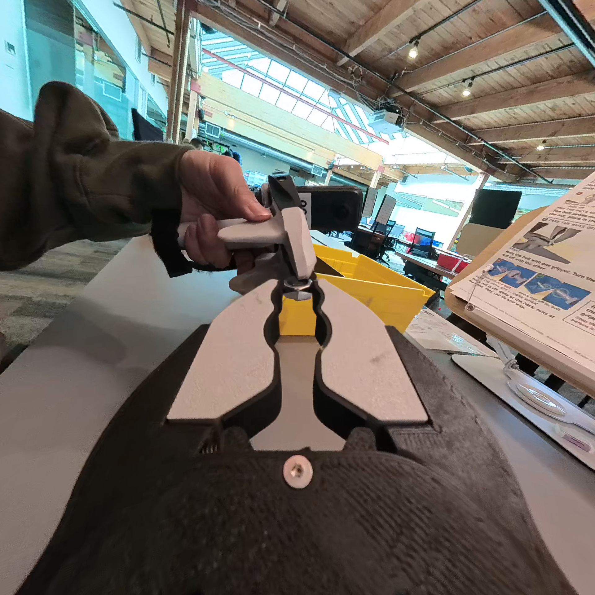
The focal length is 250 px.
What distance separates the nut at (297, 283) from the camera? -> 5.9 in
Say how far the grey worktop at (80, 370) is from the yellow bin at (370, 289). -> 13.2 in
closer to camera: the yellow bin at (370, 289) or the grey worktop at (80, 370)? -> the grey worktop
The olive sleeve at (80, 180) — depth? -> 8.3 in
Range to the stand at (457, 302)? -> 16.7 in
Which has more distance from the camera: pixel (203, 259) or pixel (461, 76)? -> pixel (461, 76)
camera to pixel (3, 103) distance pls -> 123.7 in
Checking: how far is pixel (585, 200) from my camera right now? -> 14.9 in
